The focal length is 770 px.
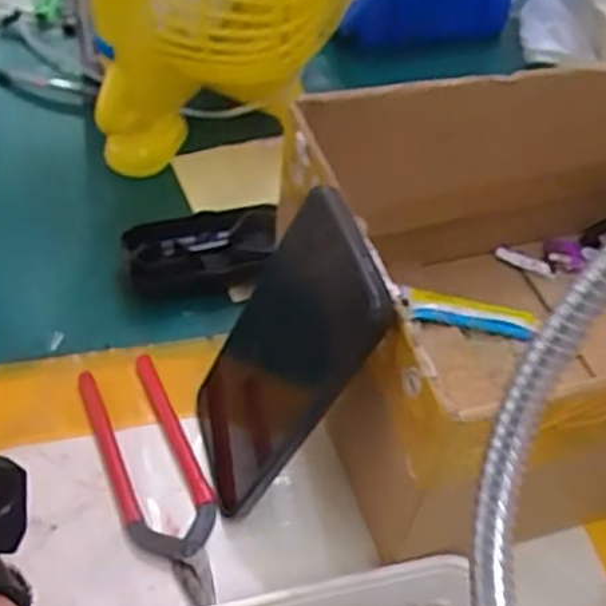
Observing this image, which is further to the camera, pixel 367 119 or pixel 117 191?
pixel 117 191

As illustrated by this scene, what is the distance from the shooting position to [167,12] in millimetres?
429

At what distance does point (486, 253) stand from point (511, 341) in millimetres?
79

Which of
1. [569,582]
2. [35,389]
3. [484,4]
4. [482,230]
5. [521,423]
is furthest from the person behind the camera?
[484,4]

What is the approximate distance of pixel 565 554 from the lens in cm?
38.9

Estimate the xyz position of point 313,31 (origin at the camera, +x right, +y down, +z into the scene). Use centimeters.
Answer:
(0.7, -17.2, 48.1)

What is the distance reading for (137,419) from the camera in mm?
418

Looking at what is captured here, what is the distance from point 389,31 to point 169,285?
0.355m

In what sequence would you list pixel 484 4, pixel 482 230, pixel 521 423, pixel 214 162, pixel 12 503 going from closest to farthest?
1. pixel 521 423
2. pixel 12 503
3. pixel 482 230
4. pixel 214 162
5. pixel 484 4

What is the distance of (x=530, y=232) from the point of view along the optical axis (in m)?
0.513

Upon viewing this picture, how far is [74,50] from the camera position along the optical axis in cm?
61.0

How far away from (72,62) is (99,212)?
0.152 meters

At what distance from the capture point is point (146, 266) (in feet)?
1.481

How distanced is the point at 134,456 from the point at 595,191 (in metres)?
0.333

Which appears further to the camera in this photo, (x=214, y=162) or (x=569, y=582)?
(x=214, y=162)

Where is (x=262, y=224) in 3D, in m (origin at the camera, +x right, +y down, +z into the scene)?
(-0.026, -0.051, 0.493)

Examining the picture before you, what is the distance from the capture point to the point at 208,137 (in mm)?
600

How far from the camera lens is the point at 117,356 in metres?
0.440

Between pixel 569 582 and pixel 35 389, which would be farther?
pixel 35 389

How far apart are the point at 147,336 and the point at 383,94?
0.197 metres

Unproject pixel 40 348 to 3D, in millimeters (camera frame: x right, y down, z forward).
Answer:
(-152, 26, 443)

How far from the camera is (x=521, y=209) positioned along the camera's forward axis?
49.2 centimetres

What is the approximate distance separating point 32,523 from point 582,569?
0.896ft
